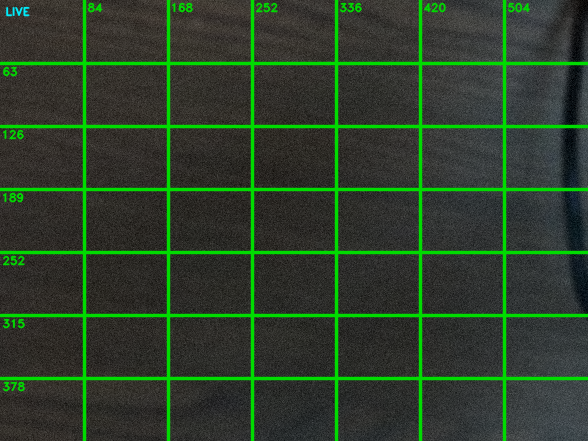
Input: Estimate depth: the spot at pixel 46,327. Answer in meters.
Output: It's 0.37m away.
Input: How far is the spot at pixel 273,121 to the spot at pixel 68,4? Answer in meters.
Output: Close to 0.09m.
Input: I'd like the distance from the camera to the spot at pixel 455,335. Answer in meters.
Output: Roughly 0.34m.
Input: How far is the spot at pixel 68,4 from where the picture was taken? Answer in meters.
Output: That's 0.35m.
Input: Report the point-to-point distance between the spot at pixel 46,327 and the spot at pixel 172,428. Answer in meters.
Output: 0.06m or so.
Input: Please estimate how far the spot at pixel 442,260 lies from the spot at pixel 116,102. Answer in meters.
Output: Somewhere around 0.14m.
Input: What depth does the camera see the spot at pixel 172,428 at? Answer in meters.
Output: It's 0.36m away.
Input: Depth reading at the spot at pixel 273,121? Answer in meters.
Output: The spot at pixel 273,121 sits about 0.34m away.
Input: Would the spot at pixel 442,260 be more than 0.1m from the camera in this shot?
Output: yep
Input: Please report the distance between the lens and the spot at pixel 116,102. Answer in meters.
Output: The camera is 0.35m from the spot at pixel 116,102.
